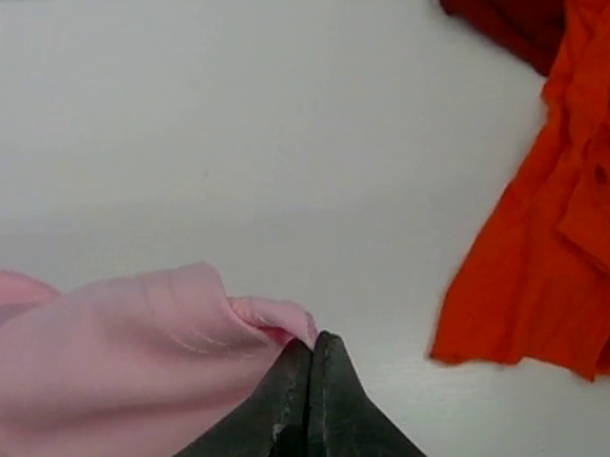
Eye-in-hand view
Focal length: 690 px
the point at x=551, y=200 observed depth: 21.9 in.
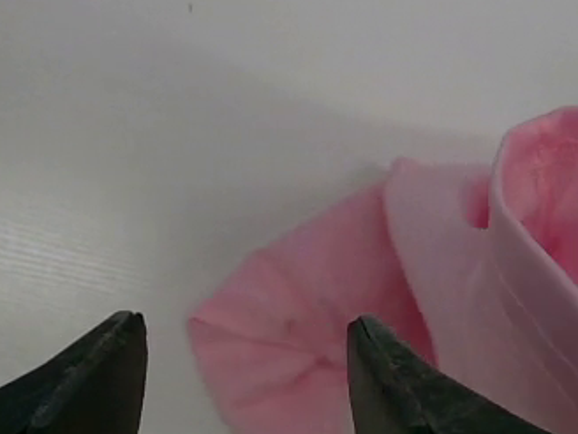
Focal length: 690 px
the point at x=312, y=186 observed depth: 19.6 in.
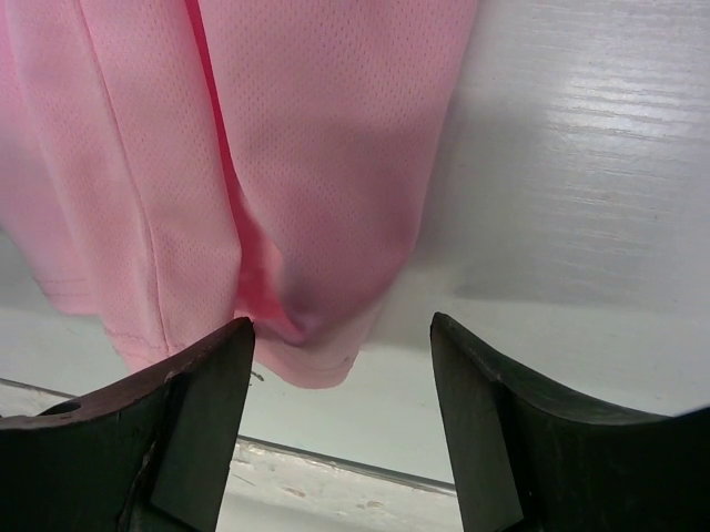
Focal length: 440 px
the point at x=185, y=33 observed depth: 4.1 in.
